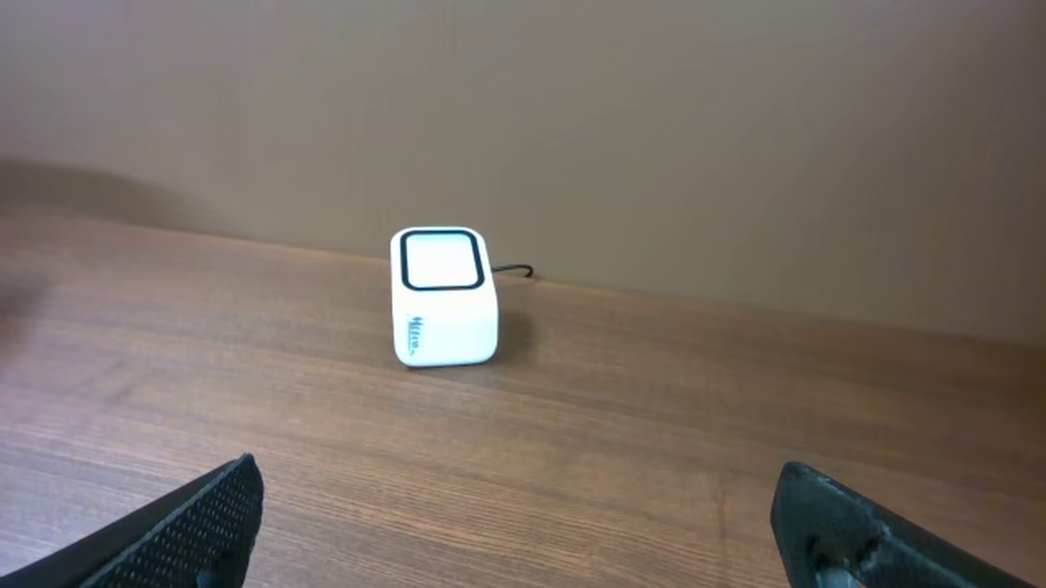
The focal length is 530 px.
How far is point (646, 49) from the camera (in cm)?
52.1
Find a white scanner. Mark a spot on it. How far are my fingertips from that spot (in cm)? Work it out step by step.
Where the fingertips would meet: at (516, 486), depth ≈ 9.5 cm
White scanner: at (445, 296), depth ≈ 44.8 cm
Ahead = object depth - fingertip depth = 44.8 - 9.5 = 35.3 cm
Right of the fingertips ≈ -6.1 cm
Down from the fingertips ≈ -3.1 cm
Distance = sqrt(ahead^2 + right^2 + down^2) = sqrt(35.3^2 + (-6.1)^2 + (-3.1)^2) = 36.0 cm
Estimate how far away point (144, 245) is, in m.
0.667
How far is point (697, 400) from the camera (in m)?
0.437
